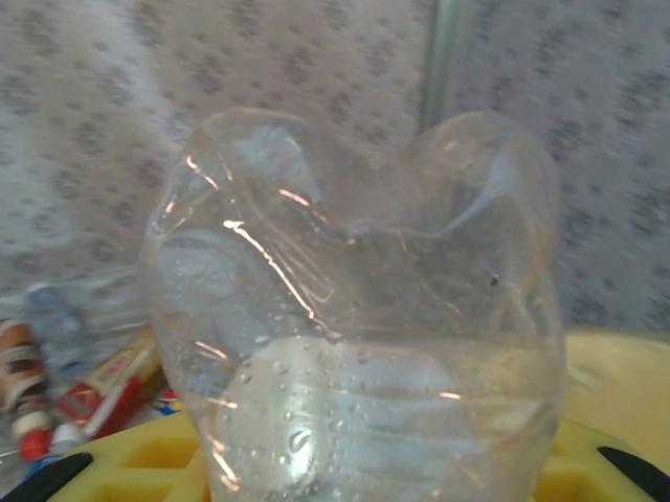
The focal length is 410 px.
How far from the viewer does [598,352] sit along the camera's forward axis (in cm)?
22.6

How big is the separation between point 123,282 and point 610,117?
68.1 centimetres

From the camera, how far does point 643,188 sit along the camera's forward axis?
32.2 cm

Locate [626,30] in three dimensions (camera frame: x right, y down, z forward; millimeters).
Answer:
(223, -170, 312)

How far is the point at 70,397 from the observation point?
450 millimetres

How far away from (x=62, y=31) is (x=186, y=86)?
14.0 centimetres

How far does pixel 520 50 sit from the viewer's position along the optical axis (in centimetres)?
43.0

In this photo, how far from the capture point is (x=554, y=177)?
41.7 cm

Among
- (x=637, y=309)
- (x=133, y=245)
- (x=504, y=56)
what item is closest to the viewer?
(x=637, y=309)

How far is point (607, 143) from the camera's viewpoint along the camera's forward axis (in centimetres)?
34.6

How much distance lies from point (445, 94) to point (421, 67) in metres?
0.052

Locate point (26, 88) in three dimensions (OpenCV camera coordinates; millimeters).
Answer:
(-374, -197, 489)

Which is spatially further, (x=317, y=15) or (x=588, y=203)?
(x=317, y=15)

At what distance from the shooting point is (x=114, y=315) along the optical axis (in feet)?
2.013

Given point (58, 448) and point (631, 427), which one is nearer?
point (631, 427)

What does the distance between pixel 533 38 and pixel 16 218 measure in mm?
716

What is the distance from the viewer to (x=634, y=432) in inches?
9.68
